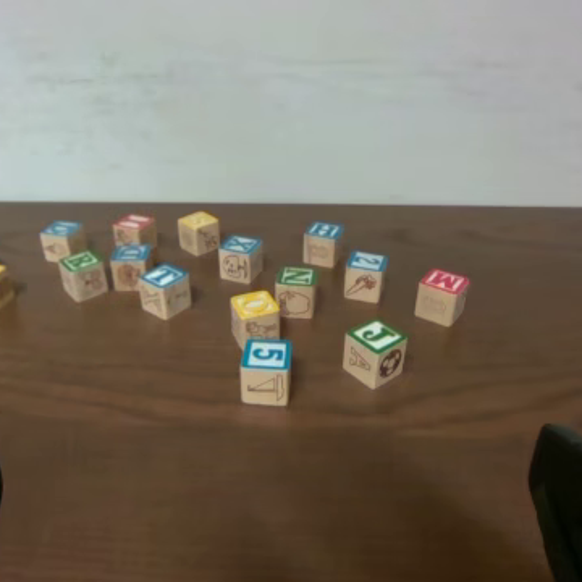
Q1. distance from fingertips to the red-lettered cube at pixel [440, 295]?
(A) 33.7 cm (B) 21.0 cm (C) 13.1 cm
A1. (A)

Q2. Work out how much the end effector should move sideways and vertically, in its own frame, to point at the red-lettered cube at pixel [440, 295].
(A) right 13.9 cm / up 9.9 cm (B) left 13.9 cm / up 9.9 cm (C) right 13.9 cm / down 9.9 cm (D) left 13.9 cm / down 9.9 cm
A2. (C)

